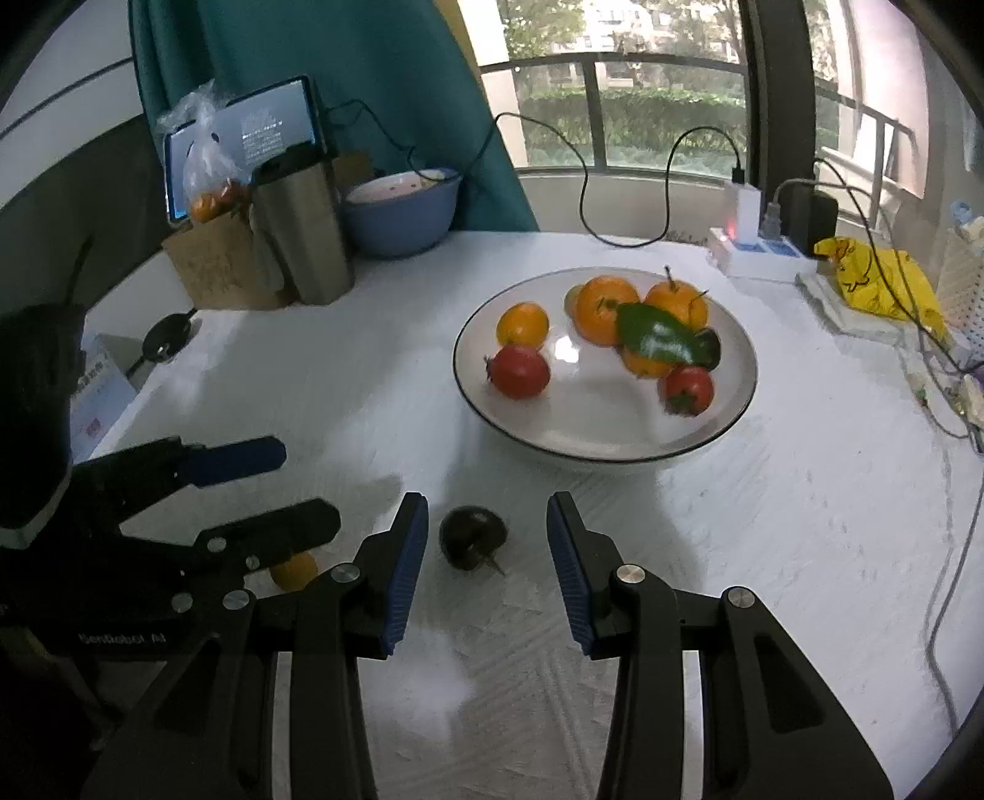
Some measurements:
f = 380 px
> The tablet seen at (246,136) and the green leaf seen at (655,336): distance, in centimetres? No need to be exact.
55 centimetres.
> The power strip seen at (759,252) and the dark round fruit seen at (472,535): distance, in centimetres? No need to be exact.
33 centimetres.
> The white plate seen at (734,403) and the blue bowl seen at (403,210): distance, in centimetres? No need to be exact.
34 centimetres.
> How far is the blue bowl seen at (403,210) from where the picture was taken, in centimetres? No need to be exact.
34 centimetres.
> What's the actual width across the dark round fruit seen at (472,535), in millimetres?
27 millimetres.
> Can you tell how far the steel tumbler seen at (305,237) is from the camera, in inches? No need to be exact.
12 inches.
